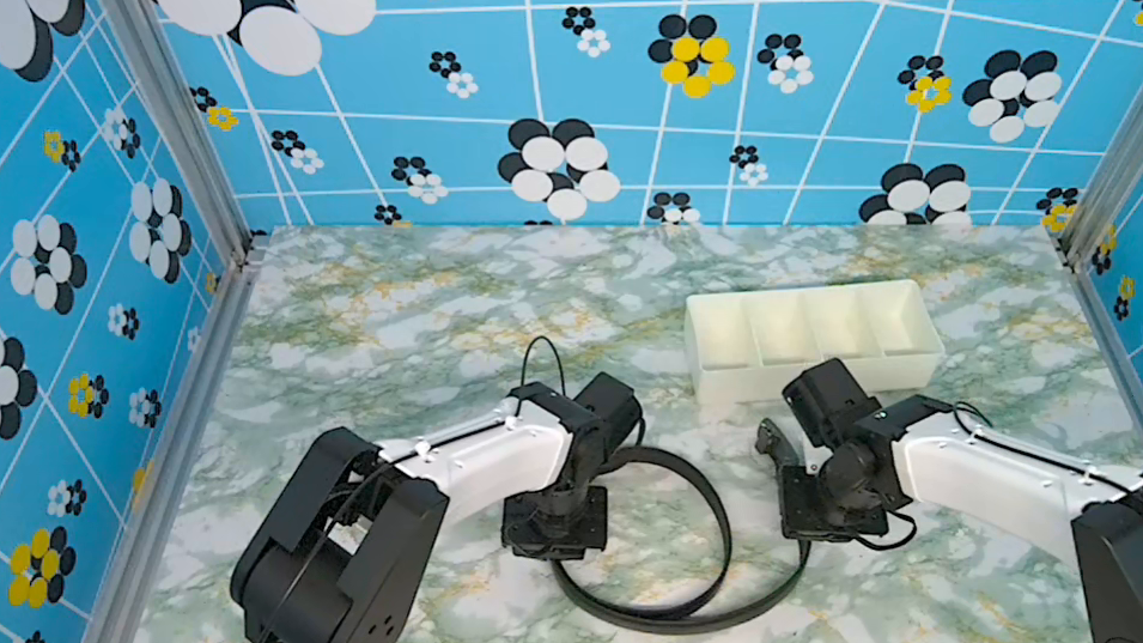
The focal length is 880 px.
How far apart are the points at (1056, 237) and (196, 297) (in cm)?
119.0
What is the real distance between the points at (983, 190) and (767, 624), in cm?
67.6
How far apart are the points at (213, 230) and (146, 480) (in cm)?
35.7
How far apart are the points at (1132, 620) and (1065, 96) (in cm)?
79.8
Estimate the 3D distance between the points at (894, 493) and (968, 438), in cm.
8.2
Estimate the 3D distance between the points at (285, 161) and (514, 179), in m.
0.304
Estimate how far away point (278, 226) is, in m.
1.256
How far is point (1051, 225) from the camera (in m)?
1.251
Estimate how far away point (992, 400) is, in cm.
106.3
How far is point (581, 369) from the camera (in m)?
1.097
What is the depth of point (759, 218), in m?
1.248
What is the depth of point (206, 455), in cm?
102.2
